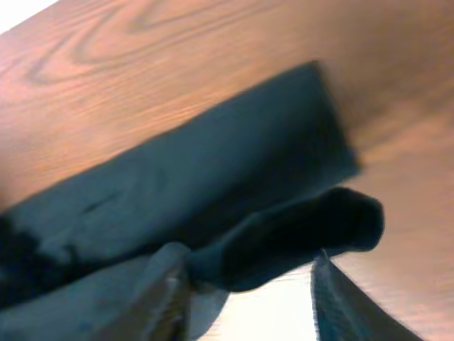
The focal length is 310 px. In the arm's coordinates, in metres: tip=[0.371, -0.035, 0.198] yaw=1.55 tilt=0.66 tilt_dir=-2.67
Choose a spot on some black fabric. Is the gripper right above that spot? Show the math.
Black fabric: at (254, 157)
Spot straight below the gripper: (326, 236)
Error right in the picture ≈ -0.072 m
Error up in the picture ≈ 0.079 m
Picture right, in the arm's axes = (cos(yaw), sin(yaw)) = (cos(1.55), sin(1.55)) = (0.021, 1.000)
Picture up, in the arm's axes = (-sin(yaw), cos(yaw)) = (-1.000, 0.021)
Move = error right * picture right + error up * picture up = -0.072 * (0.021, 1.000) + 0.079 * (-1.000, 0.021) = (-0.081, -0.070) m
Target = tip + move = (0.371, -0.035) + (-0.081, -0.070) = (0.290, -0.105) m
Distance to move = sqrt((-0.081)^2 + (-0.070)^2) = 0.107 m
Lined up (within 0.02 m)? 0.107 >= 0.02, so no
